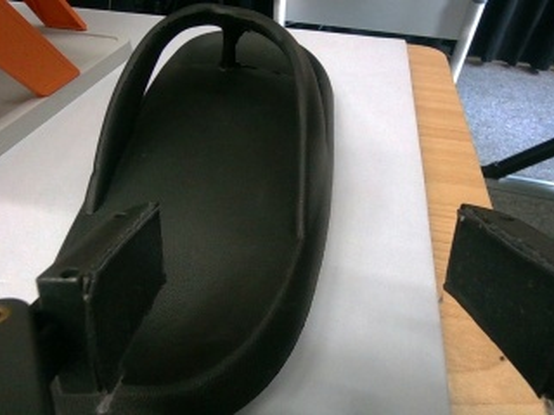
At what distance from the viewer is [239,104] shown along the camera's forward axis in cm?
22.2

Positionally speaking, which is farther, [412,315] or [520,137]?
[520,137]

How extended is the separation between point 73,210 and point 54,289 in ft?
0.42

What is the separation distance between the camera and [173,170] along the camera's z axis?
0.17 metres

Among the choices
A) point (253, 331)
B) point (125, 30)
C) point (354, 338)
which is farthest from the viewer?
point (125, 30)

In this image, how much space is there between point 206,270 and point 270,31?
0.14 meters

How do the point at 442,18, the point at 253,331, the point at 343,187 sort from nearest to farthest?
the point at 253,331 → the point at 343,187 → the point at 442,18

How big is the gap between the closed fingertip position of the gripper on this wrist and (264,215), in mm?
46

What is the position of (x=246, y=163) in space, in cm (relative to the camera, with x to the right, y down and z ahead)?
(-1.5, -2.1, 18.2)

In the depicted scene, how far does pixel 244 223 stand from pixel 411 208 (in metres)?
0.09

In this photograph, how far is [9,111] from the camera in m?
0.22

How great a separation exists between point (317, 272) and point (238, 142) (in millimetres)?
85

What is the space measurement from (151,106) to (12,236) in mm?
98

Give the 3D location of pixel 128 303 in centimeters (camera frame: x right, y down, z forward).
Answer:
(-3.0, 1.9, 7.5)

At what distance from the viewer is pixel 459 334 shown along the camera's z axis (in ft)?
0.53

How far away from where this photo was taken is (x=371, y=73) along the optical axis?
0.997ft

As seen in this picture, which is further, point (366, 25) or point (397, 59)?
point (366, 25)

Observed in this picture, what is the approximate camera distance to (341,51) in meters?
0.34

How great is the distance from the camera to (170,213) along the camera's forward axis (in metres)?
0.16

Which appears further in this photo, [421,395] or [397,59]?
[397,59]

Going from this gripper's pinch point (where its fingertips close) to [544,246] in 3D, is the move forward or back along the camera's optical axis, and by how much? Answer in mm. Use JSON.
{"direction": "back", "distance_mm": 36}

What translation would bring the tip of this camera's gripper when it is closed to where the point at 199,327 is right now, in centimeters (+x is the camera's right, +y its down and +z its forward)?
(-3.1, 3.3, 0.9)

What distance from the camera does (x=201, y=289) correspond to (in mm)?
131

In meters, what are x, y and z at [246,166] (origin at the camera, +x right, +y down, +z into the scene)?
(-0.015, -0.019, 0.180)

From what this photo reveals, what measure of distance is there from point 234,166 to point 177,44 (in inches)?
8.47

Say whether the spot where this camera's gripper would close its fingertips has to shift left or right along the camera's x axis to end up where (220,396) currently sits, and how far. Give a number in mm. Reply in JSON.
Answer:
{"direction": "left", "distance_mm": 22}

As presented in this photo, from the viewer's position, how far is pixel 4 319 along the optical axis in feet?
0.18
